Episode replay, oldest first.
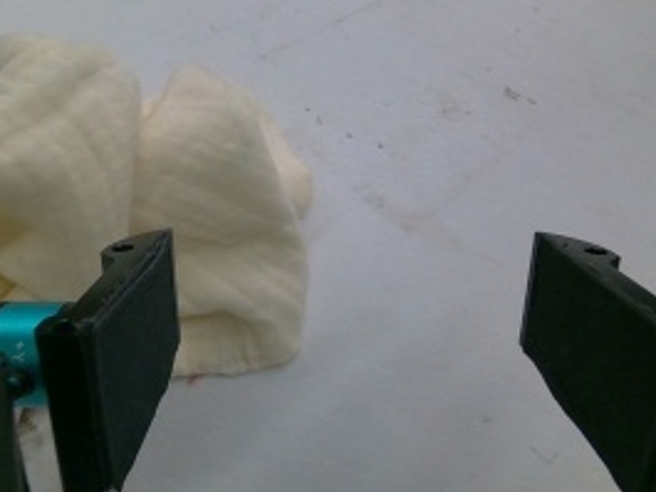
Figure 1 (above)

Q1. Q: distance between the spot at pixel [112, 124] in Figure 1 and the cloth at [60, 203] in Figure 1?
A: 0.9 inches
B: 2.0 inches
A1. A: 0.9 inches

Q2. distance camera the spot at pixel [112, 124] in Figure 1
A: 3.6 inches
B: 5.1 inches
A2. B: 5.1 inches

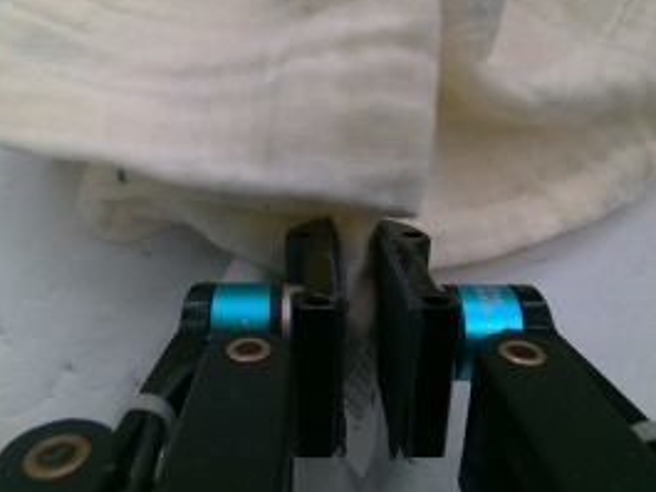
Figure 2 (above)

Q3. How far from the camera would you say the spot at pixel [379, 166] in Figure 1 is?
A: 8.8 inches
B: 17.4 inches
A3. A: 8.8 inches

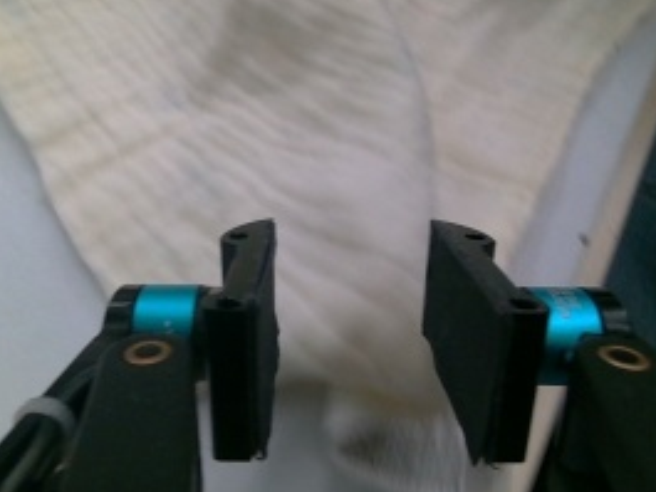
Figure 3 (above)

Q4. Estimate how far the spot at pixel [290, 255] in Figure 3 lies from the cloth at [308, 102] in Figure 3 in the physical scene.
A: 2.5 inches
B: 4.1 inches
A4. A: 2.5 inches

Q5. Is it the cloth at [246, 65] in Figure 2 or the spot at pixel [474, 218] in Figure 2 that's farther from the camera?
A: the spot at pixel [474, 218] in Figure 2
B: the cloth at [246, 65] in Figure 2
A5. A: the spot at pixel [474, 218] in Figure 2

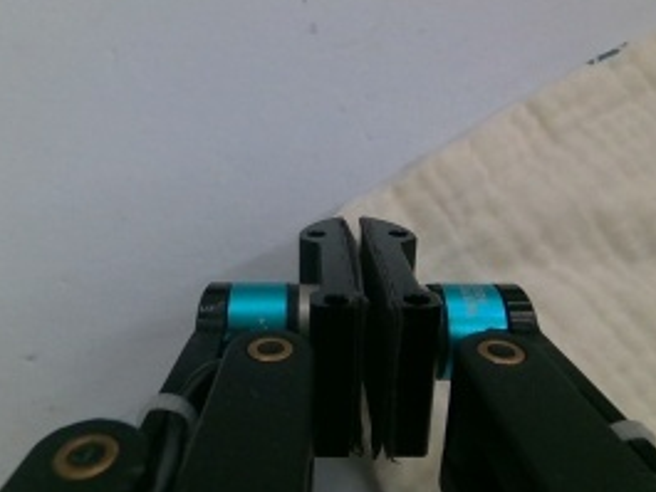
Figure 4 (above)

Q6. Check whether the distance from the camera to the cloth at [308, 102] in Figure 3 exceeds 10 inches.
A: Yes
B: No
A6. B: No

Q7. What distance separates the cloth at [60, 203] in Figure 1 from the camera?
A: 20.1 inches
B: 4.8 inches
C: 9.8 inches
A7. B: 4.8 inches

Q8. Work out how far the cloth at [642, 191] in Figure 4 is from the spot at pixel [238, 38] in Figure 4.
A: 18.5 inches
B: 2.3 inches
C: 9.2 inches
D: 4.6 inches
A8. D: 4.6 inches

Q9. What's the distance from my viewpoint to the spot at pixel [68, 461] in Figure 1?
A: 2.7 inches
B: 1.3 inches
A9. A: 2.7 inches

